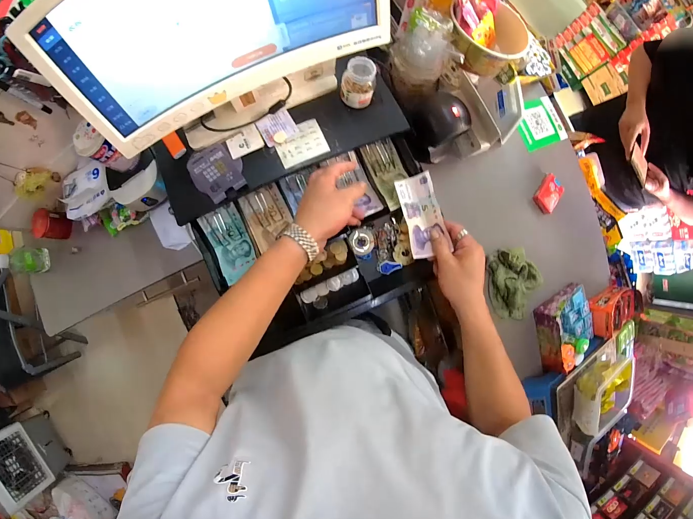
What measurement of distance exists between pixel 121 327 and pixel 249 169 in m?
1.18

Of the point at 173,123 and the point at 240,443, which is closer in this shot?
the point at 240,443

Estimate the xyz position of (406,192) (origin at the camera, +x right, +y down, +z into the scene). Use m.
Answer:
(0.096, -0.105, 0.479)

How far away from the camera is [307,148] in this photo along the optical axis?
0.45 metres

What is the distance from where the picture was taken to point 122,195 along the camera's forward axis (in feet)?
1.46

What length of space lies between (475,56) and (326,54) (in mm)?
293

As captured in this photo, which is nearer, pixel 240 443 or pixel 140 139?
pixel 240 443

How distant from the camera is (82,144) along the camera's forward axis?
0.31 meters

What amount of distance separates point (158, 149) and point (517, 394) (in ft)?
2.21

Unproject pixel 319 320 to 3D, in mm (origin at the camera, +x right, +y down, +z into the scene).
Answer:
(-47, 106, 527)

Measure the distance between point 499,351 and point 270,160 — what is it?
1.434 ft

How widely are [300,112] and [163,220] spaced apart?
0.34 m

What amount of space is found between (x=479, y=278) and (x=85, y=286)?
2.679ft

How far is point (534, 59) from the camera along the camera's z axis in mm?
519

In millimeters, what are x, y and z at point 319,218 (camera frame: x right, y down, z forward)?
(-34, -51, 382)

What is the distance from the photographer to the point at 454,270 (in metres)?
0.40

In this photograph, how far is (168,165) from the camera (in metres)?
0.42

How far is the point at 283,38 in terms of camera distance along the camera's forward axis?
0.28 m

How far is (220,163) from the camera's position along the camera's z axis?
0.39 metres

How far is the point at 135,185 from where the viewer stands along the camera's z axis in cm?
44.5
